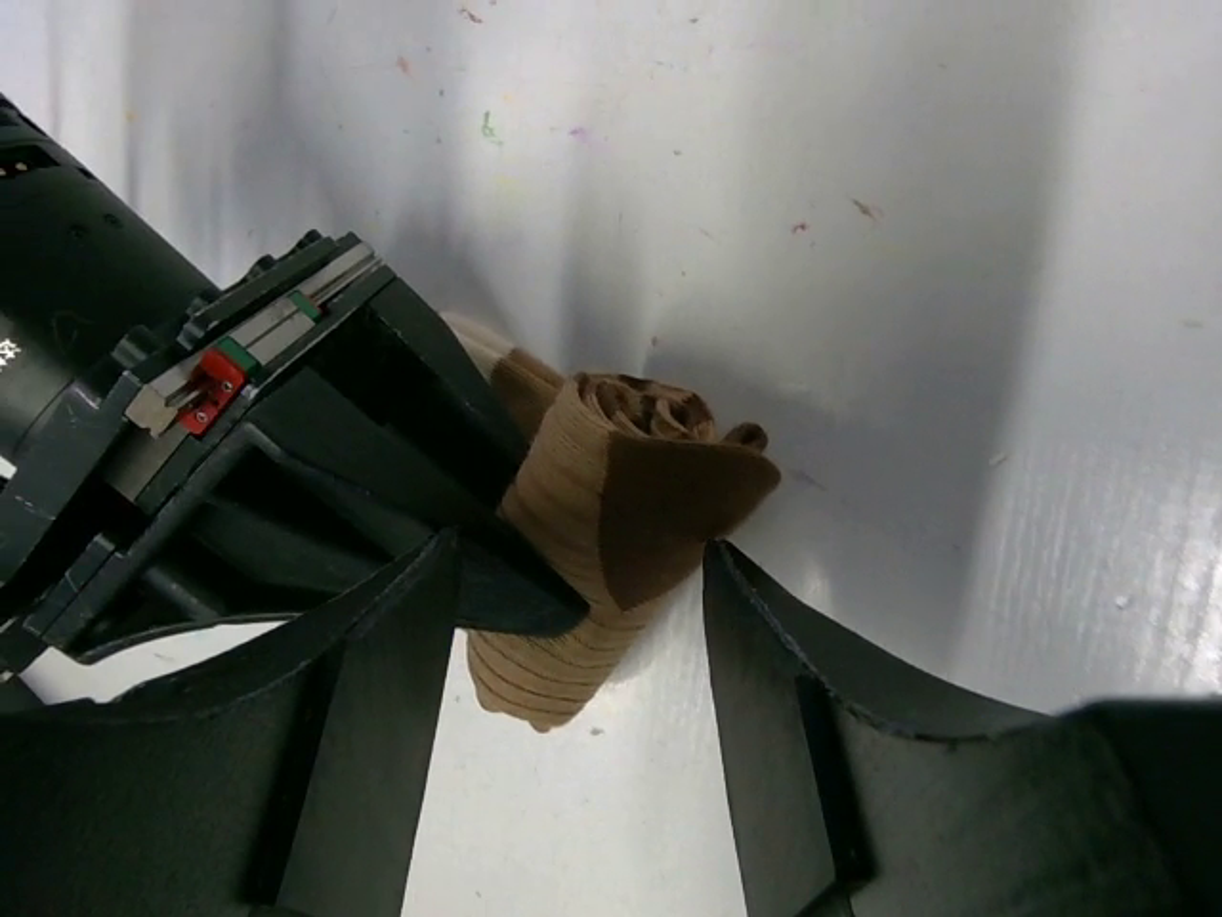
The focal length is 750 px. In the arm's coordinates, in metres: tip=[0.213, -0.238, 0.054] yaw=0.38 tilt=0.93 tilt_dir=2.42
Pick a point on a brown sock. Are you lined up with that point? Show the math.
Brown sock: at (640, 488)
Spot straight below the gripper: (681, 521)
Gap right in the image: about 0.011 m (as if seen from straight overhead; perspective puts the point's pixel left of the landing spot)
Gap up in the image: about 0.013 m
Image right, in the arm's axes = (cos(yaw), sin(yaw)) = (cos(0.38), sin(0.38)) = (0.929, 0.371)
Image up, in the arm's axes = (-sin(yaw), cos(yaw)) = (-0.371, 0.929)
Move = gap right * image right + gap up * image up = 0.011 * (0.929, 0.371) + 0.013 * (-0.371, 0.929) = (0.005, 0.016) m
Goal = tip + move = (0.213, -0.238) + (0.005, 0.016) = (0.218, -0.222) m
Length of the move = sqrt(0.005^2 + 0.016^2) = 0.017 m
Lined up (within 0.02 m)? 0.017 < 0.02, so yes
